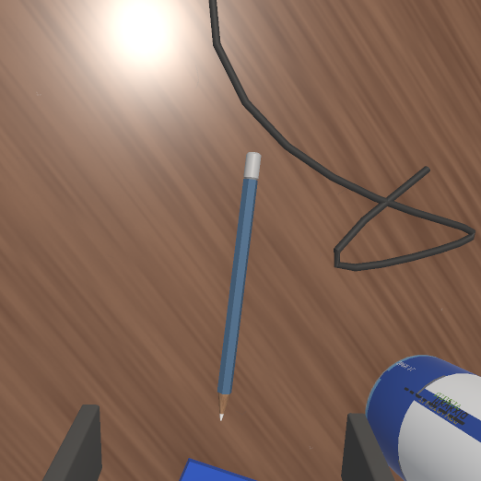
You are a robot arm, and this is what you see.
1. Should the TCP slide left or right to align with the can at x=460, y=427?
That's right.
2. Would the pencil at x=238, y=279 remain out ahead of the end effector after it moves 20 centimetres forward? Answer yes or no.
no
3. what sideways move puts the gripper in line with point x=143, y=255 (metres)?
My estimate is 0.041 metres to the left.
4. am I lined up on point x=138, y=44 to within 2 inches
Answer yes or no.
no
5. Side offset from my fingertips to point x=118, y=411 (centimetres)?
Close to 5.3 centimetres to the left.
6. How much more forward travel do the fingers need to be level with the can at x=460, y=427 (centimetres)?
Something like 5.5 centimetres.
